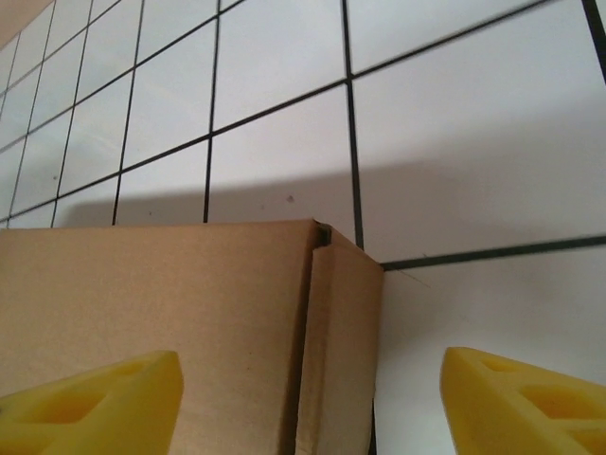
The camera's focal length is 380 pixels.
Question: How far ahead of the fingertips, along the approach axis, is the brown corrugated paper box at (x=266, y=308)? Measure in inches. Return JSON.
Answer: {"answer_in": 1.2}

Question: Before grasping the brown corrugated paper box, does the gripper need to go left? Return JSON.
Answer: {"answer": true}

